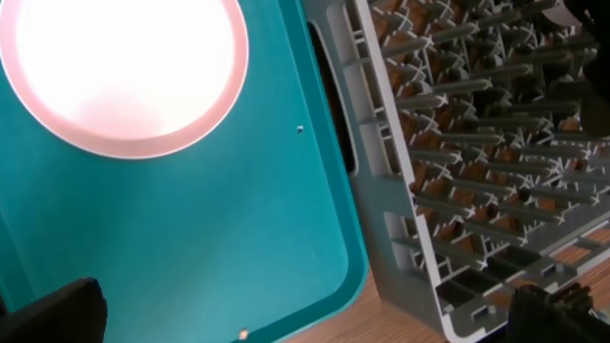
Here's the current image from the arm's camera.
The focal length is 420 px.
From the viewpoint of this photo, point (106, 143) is 34.1 cm away.
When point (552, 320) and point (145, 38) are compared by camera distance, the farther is point (145, 38).
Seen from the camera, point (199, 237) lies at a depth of 38.8 cm.
